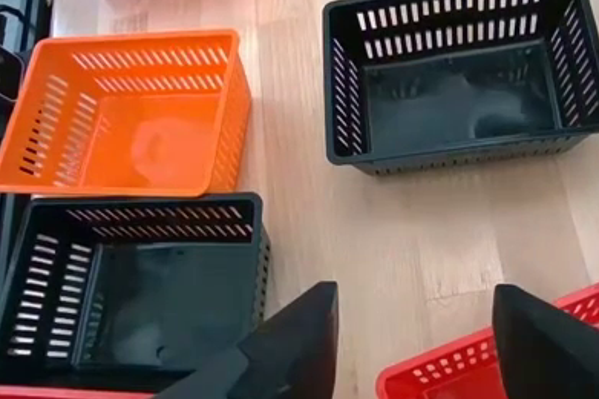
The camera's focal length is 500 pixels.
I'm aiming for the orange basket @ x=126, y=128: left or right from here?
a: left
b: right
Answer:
a
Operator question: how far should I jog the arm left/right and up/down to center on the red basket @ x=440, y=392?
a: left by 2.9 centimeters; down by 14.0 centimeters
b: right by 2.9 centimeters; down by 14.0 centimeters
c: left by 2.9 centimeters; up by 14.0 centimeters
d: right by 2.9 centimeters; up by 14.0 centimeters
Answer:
b
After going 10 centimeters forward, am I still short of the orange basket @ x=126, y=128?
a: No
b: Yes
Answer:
b
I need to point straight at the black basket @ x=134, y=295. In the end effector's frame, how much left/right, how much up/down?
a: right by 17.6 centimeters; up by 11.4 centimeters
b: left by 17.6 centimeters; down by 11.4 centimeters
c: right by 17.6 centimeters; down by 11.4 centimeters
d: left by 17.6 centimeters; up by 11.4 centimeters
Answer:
b
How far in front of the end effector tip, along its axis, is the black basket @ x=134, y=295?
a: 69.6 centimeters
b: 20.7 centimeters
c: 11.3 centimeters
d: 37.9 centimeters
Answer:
b
